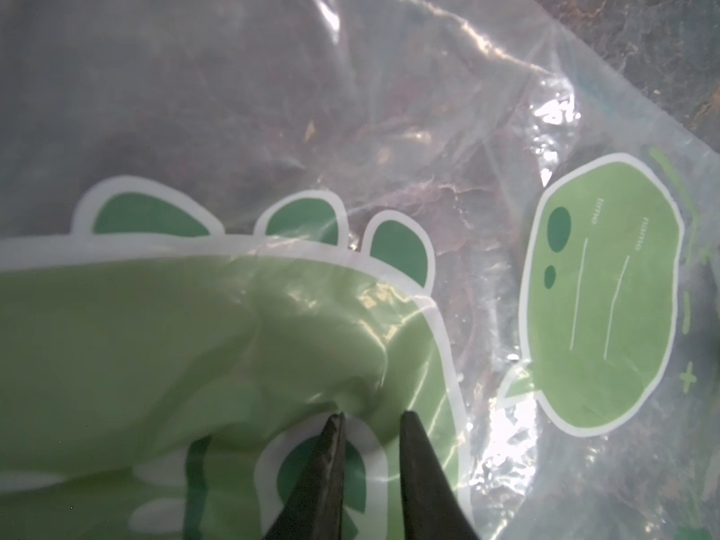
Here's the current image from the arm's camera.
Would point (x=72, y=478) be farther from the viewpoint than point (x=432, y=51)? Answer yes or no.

no

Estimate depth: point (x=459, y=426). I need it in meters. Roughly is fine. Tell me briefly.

Approximately 0.11 meters.

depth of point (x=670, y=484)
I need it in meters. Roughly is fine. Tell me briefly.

Somewhere near 0.16 meters.

